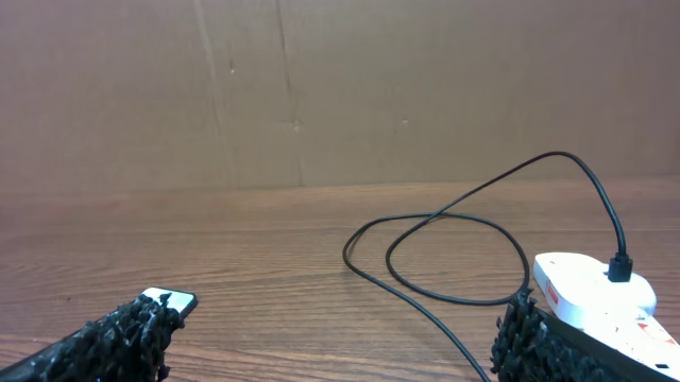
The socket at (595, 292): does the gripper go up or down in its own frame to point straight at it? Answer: Down.
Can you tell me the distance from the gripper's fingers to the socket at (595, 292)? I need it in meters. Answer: 0.265 meters.
